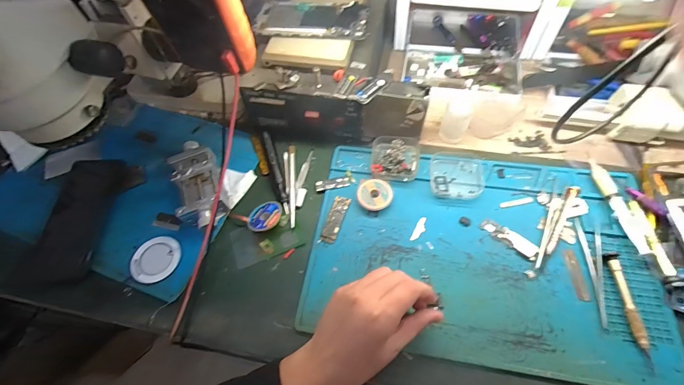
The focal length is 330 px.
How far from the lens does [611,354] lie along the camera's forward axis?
0.326m

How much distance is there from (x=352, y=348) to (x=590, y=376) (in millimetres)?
234

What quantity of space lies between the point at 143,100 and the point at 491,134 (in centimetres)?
53.7

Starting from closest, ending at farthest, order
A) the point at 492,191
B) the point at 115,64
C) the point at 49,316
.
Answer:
the point at 115,64, the point at 492,191, the point at 49,316

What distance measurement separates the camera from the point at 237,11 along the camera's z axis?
321 mm

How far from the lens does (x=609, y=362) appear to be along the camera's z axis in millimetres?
322

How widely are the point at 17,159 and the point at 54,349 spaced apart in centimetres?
79.2

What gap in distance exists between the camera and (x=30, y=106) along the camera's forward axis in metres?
0.304

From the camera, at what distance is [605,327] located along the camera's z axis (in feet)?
1.095

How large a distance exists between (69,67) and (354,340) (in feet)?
1.173

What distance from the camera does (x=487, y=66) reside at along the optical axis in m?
0.534

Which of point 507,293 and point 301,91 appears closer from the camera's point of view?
point 507,293

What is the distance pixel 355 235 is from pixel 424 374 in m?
0.163

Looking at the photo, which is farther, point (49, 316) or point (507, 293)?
point (49, 316)

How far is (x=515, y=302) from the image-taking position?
35.7cm

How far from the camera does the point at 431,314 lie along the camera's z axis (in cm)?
32.4

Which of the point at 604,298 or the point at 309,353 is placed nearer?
the point at 309,353

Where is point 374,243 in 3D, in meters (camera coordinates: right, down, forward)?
(0.039, 0.062, 0.402)

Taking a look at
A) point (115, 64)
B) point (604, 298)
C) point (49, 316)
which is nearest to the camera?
point (115, 64)

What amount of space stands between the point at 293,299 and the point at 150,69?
1.099 feet

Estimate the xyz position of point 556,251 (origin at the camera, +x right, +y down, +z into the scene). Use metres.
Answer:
(0.242, 0.066, 0.377)

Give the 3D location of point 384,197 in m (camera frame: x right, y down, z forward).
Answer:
(0.054, 0.006, 0.420)

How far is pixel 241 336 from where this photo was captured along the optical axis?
1.187 ft
